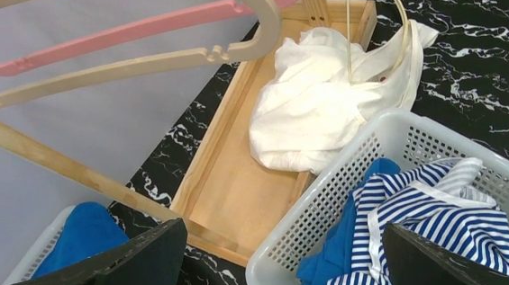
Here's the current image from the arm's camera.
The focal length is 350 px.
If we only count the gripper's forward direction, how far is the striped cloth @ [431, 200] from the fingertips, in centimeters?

16.4 cm.

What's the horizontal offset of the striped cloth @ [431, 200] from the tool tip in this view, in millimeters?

166 mm right.

